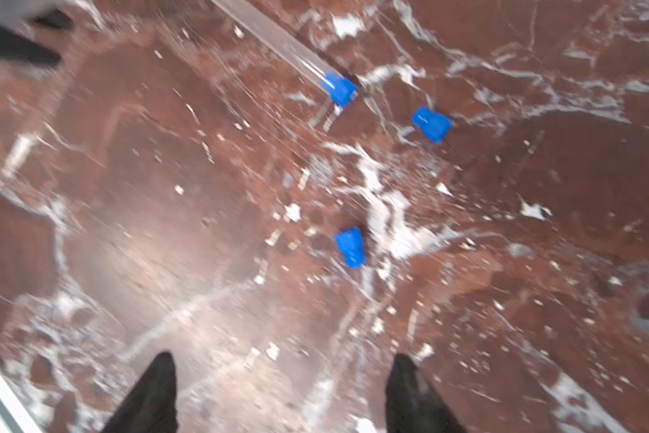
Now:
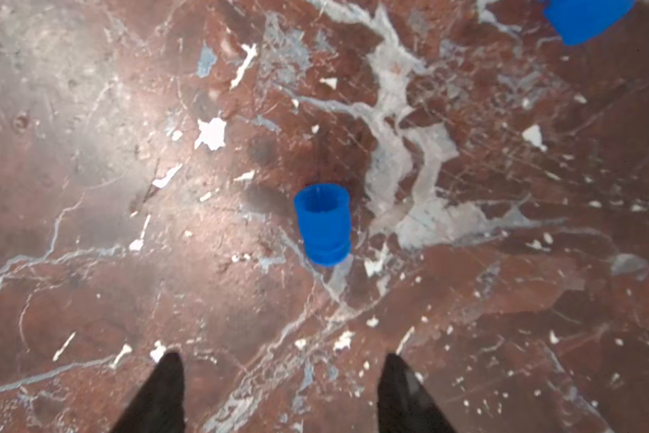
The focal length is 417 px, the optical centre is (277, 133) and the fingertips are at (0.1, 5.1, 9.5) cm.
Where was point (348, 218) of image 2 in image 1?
[363, 245]
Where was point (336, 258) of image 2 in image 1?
[362, 270]
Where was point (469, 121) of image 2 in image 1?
[410, 187]
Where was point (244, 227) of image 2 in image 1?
[312, 260]
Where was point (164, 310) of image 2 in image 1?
[275, 320]
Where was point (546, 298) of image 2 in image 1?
[484, 278]
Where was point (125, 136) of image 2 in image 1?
[253, 220]
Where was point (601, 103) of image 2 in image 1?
[468, 168]
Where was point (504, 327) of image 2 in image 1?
[467, 302]
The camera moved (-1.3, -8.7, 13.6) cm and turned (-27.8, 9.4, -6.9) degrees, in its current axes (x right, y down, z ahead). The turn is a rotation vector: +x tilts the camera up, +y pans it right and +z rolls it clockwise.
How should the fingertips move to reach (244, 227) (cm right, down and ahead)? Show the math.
Same point in image 1: (312, 260)
Lens distortion: small
With the camera's turn undone = (312, 260) rotated by (27.8, -9.4, 6.9) degrees = (239, 52)
Parallax in y = 52 − 227 = -175 px
Pixels from centre = 52 − 133 = -81 px
Depth = (focal length × move down − pixels from centre × move ahead) / parallax = (417 × (-8.7) − (-81) × 13.6) / (-175) = (-3627.9 − (-1101.6)) / (-175) = -2526.3 / (-175) = 14.4 cm
Right of the camera ≈ -1.2 cm
Down from the camera ≈ 3.0 cm
From the fingertips = (right, down, depth) − fingertips = (-1.2, 3.0, 14.4) − (0.1, 5.1, 9.5) = (-1.3, -2.1, 4.9) cm
If I closed now, would that point be between the fingertips? no
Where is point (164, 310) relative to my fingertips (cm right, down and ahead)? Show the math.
Same point in image 1: (275, 320)
Lens distortion: small
With the camera's turn undone = (275, 320) rotated by (27.8, -9.4, 6.9) degrees = (199, 102)
Parallax in y = 102 − 310 = -208 px
Pixels from centre = 102 − 133 = -31 px
Depth = (focal length × move down − pixels from centre × move ahead) / parallax = (417 × (-8.7) − (-31) × 13.6) / (-208) = (-3627.9 − (-421.6)) / (-208) = -3206.3 / (-208) = 15.4 cm
Right of the camera ≈ -4.2 cm
Down from the camera ≈ 6.1 cm
From the fingertips = (right, down, depth) − fingertips = (-4.2, 6.1, 15.4) − (0.1, 5.1, 9.5) = (-4.3, 1.0, 5.9) cm
If I closed now, would that point be between the fingertips? no
